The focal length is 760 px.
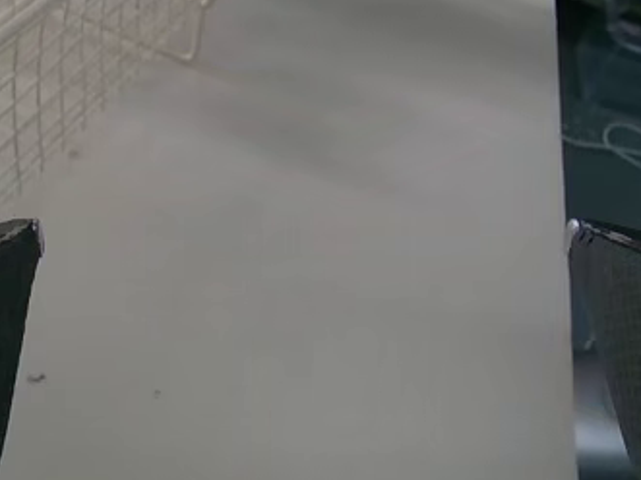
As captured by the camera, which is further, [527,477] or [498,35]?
[498,35]

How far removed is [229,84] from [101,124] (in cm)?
6.8

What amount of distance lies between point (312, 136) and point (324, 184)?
0.094 feet

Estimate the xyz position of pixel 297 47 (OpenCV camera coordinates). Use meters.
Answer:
(-0.012, -0.099, 0.386)

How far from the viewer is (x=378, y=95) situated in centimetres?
38.0

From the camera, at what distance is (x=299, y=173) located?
0.336m

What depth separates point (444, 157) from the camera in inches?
14.42

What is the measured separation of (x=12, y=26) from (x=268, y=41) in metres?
0.193

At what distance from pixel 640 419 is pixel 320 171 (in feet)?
0.845

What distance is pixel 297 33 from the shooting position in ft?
1.289

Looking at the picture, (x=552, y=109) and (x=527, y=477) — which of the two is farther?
(x=552, y=109)

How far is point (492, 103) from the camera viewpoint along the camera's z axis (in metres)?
0.401

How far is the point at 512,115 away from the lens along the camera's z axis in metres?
0.400

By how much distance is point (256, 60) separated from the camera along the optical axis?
0.372 m

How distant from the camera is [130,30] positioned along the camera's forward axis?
35.4 cm

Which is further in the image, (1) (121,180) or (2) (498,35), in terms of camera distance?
(2) (498,35)

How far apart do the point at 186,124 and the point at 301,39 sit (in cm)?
9.1

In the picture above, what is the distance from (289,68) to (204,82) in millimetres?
46

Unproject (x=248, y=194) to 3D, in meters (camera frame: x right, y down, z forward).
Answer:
(-0.030, -0.019, 0.321)

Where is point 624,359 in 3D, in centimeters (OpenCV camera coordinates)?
(3.5, 1.3, 9.3)

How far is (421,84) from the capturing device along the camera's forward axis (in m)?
0.395
